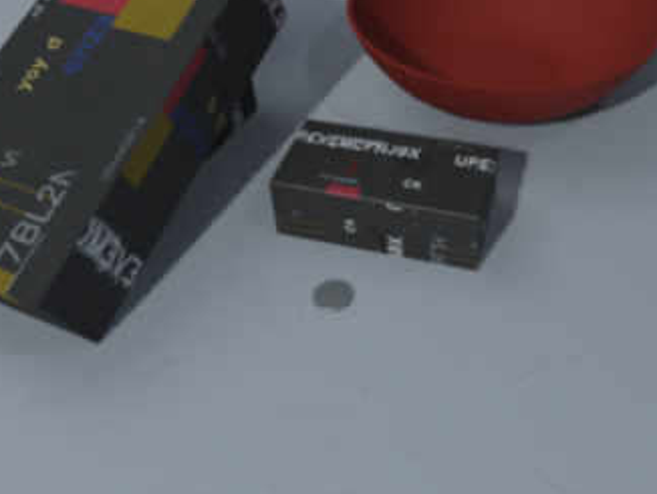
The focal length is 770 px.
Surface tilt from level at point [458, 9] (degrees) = 42
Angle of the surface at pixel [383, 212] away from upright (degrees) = 1
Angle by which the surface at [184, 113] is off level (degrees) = 90
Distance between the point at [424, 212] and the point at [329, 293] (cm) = 5.8
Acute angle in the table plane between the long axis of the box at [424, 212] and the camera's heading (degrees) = 66
